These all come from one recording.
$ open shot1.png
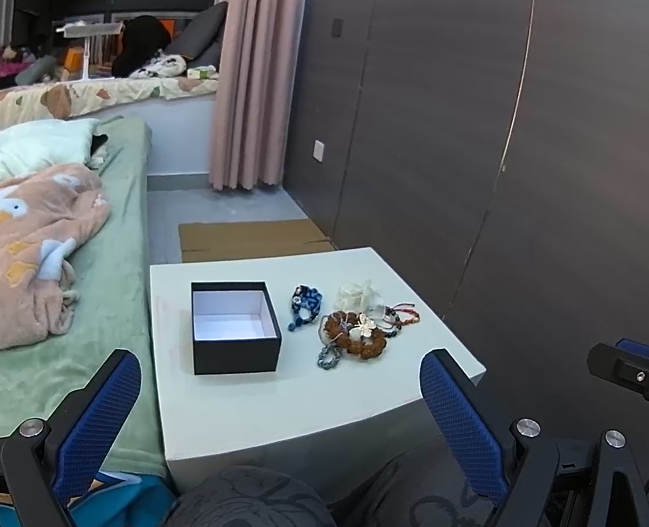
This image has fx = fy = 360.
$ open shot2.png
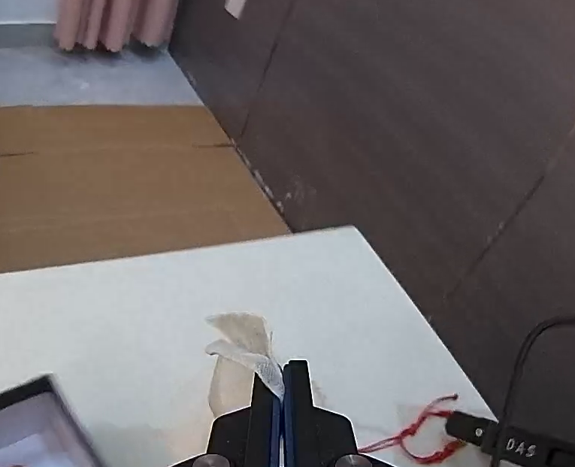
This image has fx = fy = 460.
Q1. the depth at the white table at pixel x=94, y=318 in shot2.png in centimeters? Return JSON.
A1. {"estimate_cm": 28.0}

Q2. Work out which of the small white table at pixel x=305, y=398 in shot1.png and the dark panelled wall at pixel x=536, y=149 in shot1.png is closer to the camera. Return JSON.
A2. {"estimate": "small white table"}

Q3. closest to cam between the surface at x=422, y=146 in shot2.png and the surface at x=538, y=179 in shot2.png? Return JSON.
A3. {"estimate": "surface at x=538, y=179 in shot2.png"}

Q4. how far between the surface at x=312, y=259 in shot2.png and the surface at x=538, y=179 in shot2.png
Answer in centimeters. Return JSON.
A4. {"estimate_cm": 43.3}

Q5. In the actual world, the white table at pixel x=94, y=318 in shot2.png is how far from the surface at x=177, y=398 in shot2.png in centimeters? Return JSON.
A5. {"estimate_cm": 7.7}

